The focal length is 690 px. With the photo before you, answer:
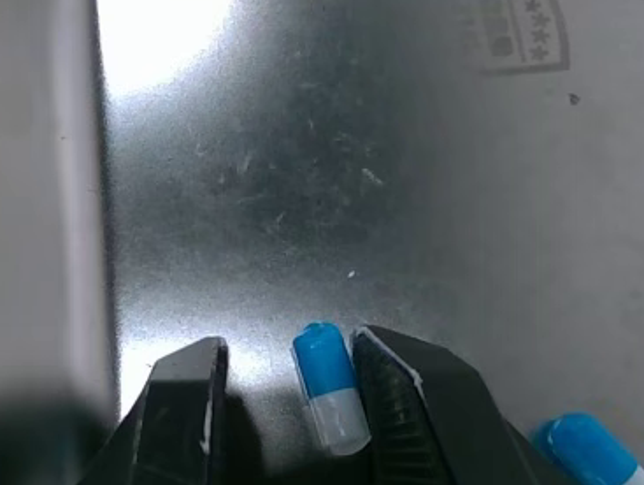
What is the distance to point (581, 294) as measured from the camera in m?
0.110

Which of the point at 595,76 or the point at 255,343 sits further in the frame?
the point at 595,76

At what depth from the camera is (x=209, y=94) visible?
11.6 centimetres

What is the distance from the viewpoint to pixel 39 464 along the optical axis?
0.278ft

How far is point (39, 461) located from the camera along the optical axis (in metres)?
0.085

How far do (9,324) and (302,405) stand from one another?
0.141 feet

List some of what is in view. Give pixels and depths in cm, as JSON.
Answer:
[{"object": "blue-white capsule", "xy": [330, 385], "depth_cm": 9.6}]

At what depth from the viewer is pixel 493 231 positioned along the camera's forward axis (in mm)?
113

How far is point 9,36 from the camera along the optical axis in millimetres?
104

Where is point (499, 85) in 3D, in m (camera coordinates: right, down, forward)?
(0.029, -0.026, 0.123)

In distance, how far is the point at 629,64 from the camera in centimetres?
12.7

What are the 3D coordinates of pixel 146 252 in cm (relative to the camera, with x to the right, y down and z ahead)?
(-2.7, 0.1, 10.4)

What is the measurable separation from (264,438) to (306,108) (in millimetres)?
54

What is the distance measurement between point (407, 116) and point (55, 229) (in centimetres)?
6.0

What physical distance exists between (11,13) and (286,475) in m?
0.083

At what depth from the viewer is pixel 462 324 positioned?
106mm

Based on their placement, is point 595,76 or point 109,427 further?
point 595,76

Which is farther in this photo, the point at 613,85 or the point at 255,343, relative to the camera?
the point at 613,85
